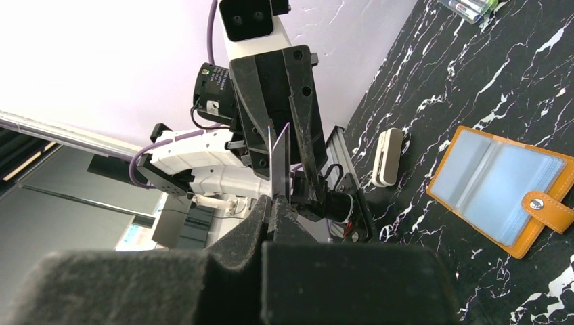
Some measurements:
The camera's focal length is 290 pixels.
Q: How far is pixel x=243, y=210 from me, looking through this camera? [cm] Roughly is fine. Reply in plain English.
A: 159 cm from the camera.
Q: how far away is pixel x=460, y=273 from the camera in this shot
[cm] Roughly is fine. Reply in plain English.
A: Estimated at 33 cm.
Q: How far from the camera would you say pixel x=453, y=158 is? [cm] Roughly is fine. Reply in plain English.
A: 38 cm or so.
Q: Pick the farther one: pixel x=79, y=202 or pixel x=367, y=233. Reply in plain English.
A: My answer is pixel x=79, y=202.
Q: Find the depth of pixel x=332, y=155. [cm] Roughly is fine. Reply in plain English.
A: 83 cm.
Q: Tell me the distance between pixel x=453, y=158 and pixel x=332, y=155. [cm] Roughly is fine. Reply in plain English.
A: 46 cm or so.
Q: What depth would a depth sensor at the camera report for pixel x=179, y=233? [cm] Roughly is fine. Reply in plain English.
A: Roughly 111 cm from the viewpoint.
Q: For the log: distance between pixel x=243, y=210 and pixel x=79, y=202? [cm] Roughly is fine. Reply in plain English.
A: Close to 237 cm.
